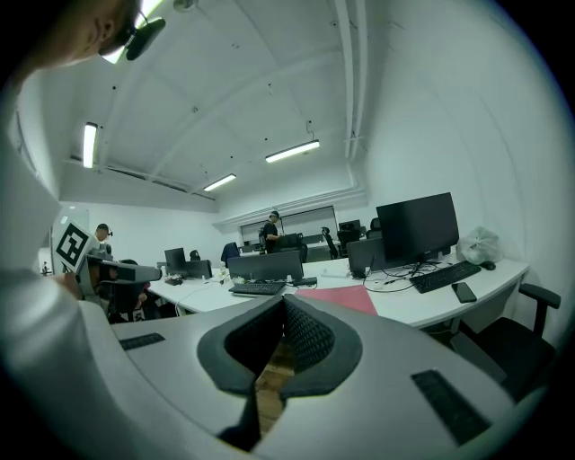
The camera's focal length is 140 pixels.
(1) Out of point [308, 181] and point [362, 270], which is closer in?
Solution: Point [362, 270].
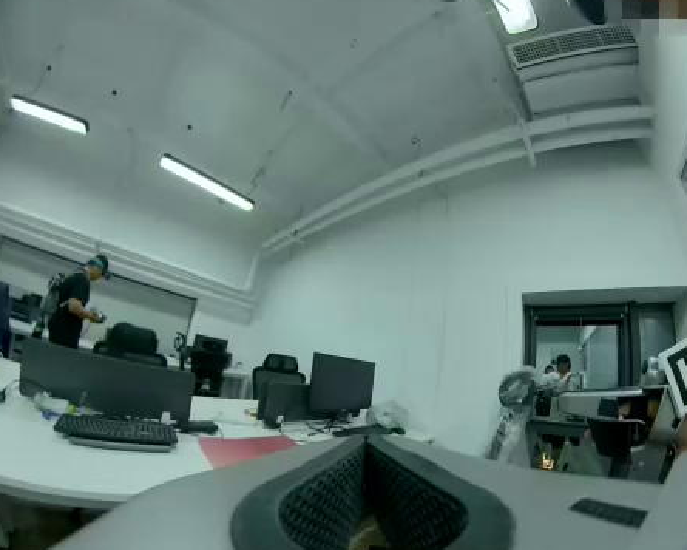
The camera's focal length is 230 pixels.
(2) Out of point [173, 251] and point [474, 172], which is closer in?
Solution: Point [474, 172].
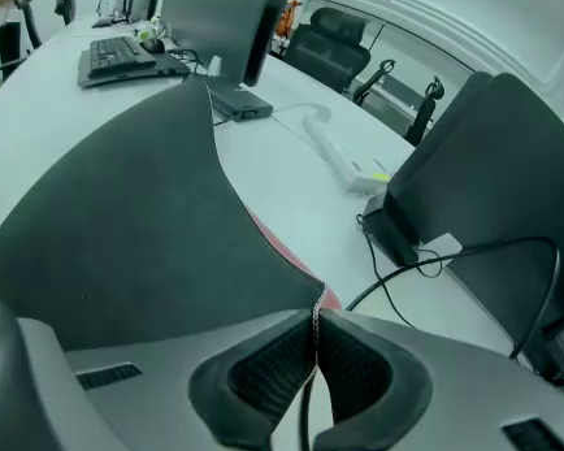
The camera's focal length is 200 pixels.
(3) Out of point [472, 157] and point [428, 146], which is closer in?
Solution: Point [472, 157].
